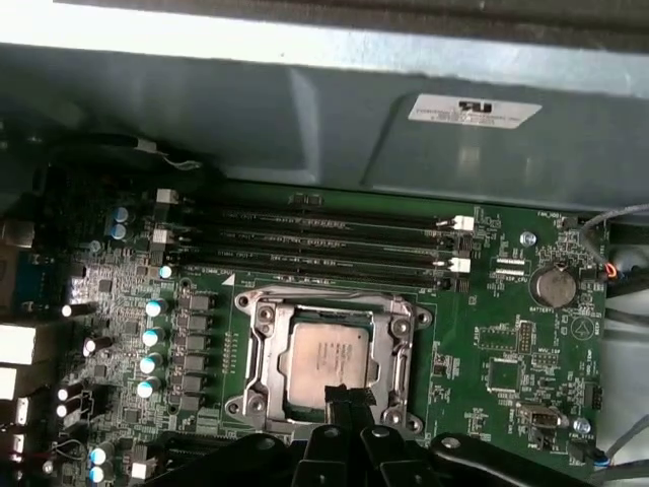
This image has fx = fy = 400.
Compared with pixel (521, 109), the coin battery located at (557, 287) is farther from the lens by 10.6 centimetres.
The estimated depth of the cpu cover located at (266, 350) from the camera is 20.5 centimetres.
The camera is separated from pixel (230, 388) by 21.0 centimetres.
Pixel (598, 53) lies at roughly 6.4 centimetres from the camera.
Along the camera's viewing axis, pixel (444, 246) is 20.4 centimetres out.
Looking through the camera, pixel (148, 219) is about 21.4 centimetres away.
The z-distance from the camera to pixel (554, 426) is 19.4 centimetres.
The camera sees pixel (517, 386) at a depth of 20.8 centimetres.
